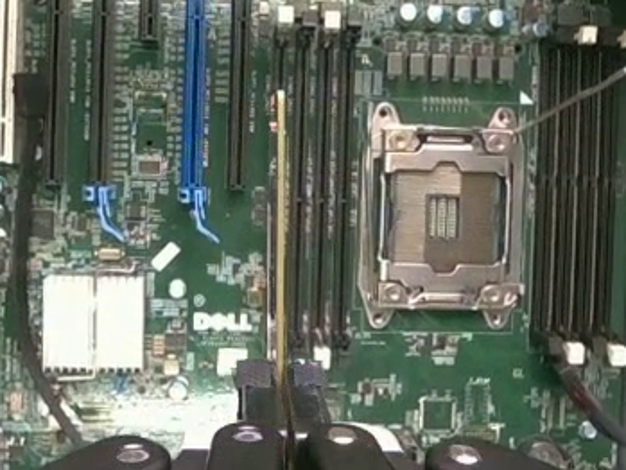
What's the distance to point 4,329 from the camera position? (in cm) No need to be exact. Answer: From where the picture was taken, point 4,329 is about 31 centimetres away.
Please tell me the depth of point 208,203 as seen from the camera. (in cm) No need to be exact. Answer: The distance from the camera to point 208,203 is 32 centimetres.
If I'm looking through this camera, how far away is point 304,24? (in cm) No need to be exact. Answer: The camera sees point 304,24 at a depth of 30 centimetres.
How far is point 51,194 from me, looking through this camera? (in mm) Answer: Point 51,194 sits 305 millimetres from the camera.
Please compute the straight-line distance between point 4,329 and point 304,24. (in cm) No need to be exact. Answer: The segment joining point 4,329 and point 304,24 has a length of 19 centimetres.
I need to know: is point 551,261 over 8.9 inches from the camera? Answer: Yes
